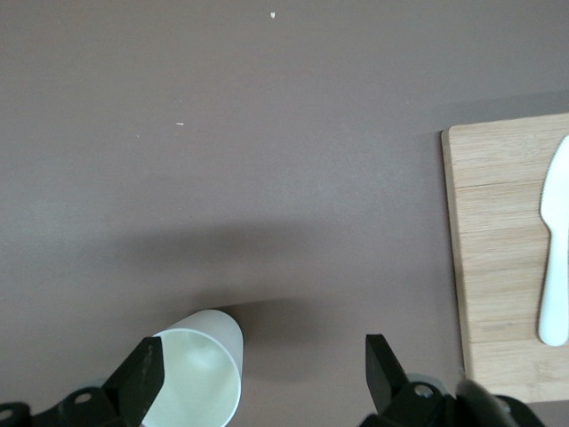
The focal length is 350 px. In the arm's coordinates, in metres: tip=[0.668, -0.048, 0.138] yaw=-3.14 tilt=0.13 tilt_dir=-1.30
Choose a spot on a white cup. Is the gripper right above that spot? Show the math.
White cup: at (202, 346)
Where the gripper would land: (278, 283)
Gap right in the image ~ -0.068 m
Gap up in the image ~ -0.055 m
Image right, in the arm's axes = (cos(yaw), sin(yaw)) = (cos(-3.14), sin(-3.14)) = (-1.000, -0.002)
Image up, in the arm's axes = (-sin(yaw), cos(yaw)) = (0.002, -1.000)
Move = gap right * image right + gap up * image up = -0.068 * (-1.000, -0.002) + (-0.055) * (0.002, -1.000) = (0.068, 0.055) m
Goal = tip + move = (0.668, -0.048) + (0.068, 0.055) = (0.736, 0.007) m
Distance to move = sqrt(0.068**2 + 0.055**2) = 0.087 m
Lined up (within 0.02 m)? 0.087 >= 0.02, so no
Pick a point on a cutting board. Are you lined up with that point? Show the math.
Cutting board: at (496, 160)
Where the gripper would land: (278, 283)
Gap right in the image ~ 0.184 m
Gap up in the image ~ 0.103 m
Image right, in the arm's axes = (cos(yaw), sin(yaw)) = (cos(-3.14), sin(-3.14)) = (-1.000, -0.002)
Image up, in the arm's axes = (-sin(yaw), cos(yaw)) = (0.002, -1.000)
Move = gap right * image right + gap up * image up = 0.184 * (-1.000, -0.002) + 0.103 * (0.002, -1.000) = (-0.184, -0.103) m
Goal = tip + move = (0.668, -0.048) + (-0.184, -0.103) = (0.484, -0.151) m
Distance to move = sqrt((-0.184)**2 + (-0.103)**2) = 0.211 m
Lined up (within 0.02 m)? 0.211 >= 0.02, so no
